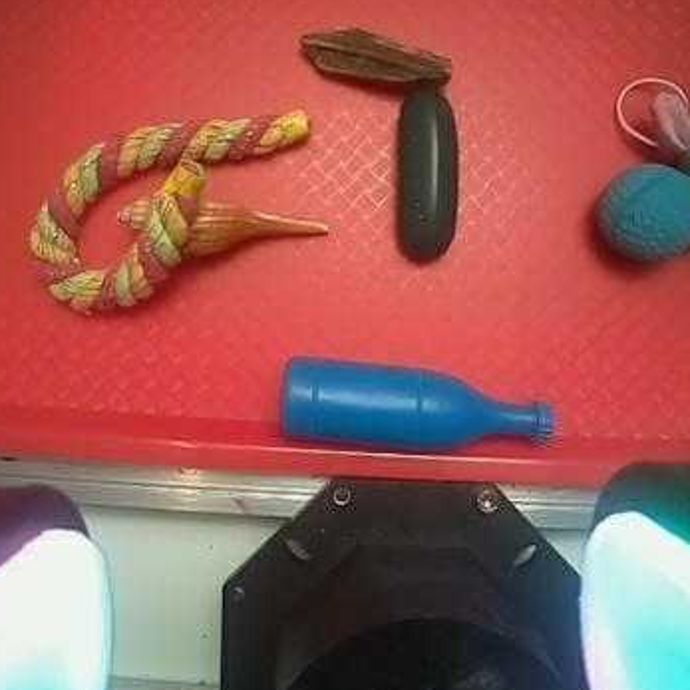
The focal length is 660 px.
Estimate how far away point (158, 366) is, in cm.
29.1
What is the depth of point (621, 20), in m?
0.299
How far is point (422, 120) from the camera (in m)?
0.277
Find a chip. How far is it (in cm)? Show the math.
Position in the image: (376, 58)
Opposite edges: (300, 41), (449, 76)
Span in the image = sqrt((449 - 300)^2 + (76 - 41)^2) = 153 px
Real span ≈ 6.8 cm
Depth = focal length * real span / span in the image = 660 * 6.8 / 153 = 29.3 cm
